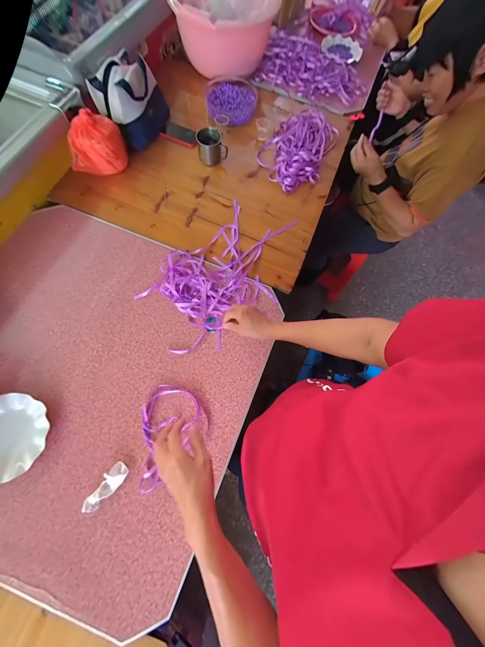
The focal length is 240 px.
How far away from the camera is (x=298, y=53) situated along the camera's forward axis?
1012 mm

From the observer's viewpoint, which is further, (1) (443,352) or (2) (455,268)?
(2) (455,268)

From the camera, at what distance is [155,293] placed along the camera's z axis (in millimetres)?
682

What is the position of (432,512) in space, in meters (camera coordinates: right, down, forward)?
(0.119, 0.118, 0.148)

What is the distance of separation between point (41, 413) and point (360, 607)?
26.40 inches

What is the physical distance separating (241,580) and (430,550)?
27.3cm

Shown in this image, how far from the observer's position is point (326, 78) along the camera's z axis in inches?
39.03

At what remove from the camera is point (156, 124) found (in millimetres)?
827

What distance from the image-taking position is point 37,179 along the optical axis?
698mm

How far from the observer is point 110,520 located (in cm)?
51.9

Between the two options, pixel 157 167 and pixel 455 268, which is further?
pixel 455 268

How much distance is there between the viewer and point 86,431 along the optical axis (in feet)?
1.861

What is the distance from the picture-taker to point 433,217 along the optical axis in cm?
73.9

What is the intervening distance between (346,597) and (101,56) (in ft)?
4.346

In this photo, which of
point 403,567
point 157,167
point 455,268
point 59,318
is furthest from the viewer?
point 455,268

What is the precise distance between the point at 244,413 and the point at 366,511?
1.452ft

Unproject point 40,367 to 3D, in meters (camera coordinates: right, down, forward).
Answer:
(-0.507, 0.111, 0.593)

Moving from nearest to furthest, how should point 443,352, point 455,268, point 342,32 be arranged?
point 443,352 → point 342,32 → point 455,268

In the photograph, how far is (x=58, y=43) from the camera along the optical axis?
3.236 ft

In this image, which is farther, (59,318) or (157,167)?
(157,167)

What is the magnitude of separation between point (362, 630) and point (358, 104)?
1.424 metres

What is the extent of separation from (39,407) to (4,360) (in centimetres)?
15.9

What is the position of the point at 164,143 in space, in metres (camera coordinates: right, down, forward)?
(-0.278, -0.645, 0.849)
